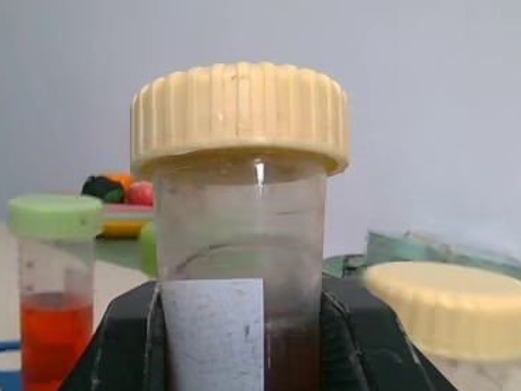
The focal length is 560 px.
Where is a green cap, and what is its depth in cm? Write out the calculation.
Position in the image: (40, 216)
Edge pixels: (7, 218), (102, 218)
Size in pixels = 102 - 7 = 95 px
Physical size ≈ 3.6 cm
Distance from the camera = focal length · physical size / size in pixels = 560 · 3.6 / 95 = 21.2 cm
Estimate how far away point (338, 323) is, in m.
0.074
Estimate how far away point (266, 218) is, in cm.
7.6
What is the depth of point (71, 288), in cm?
21.3
